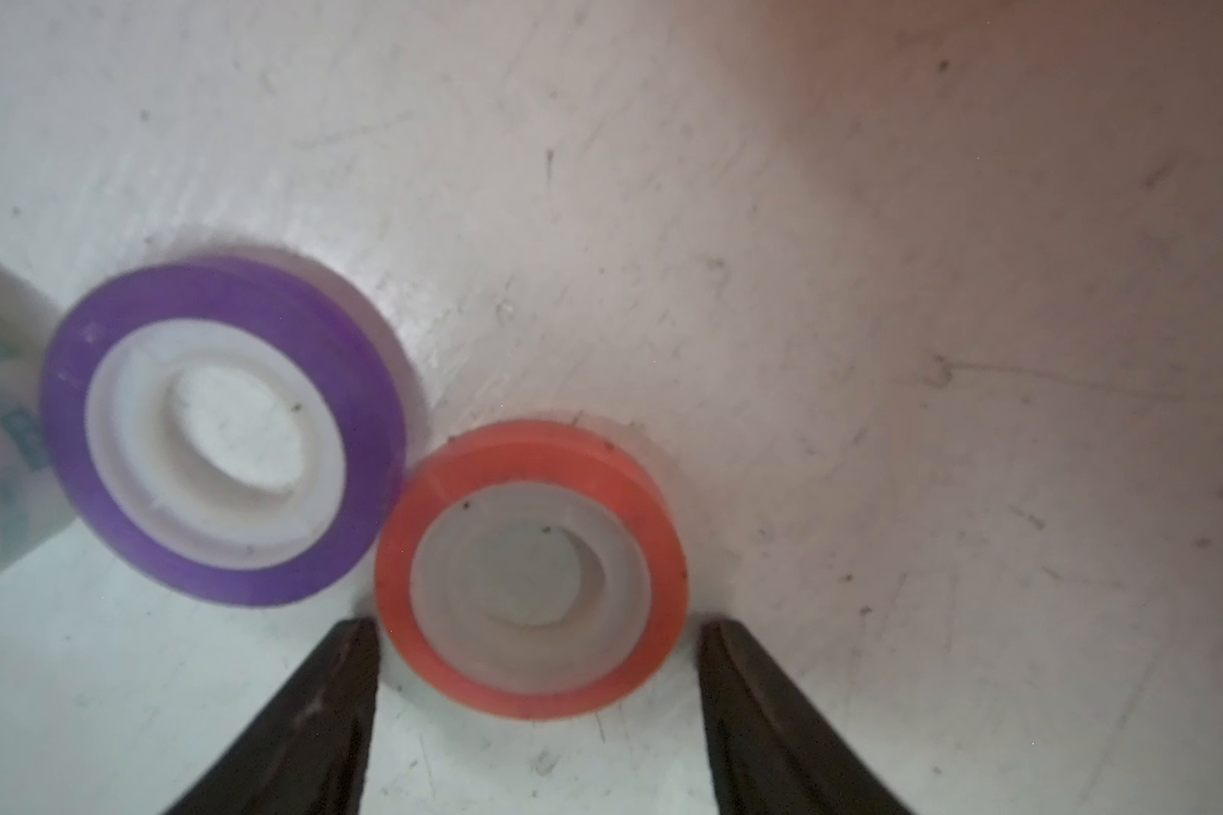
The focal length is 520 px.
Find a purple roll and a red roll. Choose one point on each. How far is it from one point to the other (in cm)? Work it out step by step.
Purple roll: pixel (219, 433), depth ≈ 8.8 cm
Red roll: pixel (530, 569), depth ≈ 9.5 cm
Gap across the image ≈ 5.8 cm
Depth gap = 9.5 − 8.8 = 0.7 cm
Total distance = √(gap across the image² + depth gap²) = √(5.8² + 0.7²) = 5.8 cm
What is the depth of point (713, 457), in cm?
8.7
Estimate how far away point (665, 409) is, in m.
0.084
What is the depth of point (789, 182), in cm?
7.4
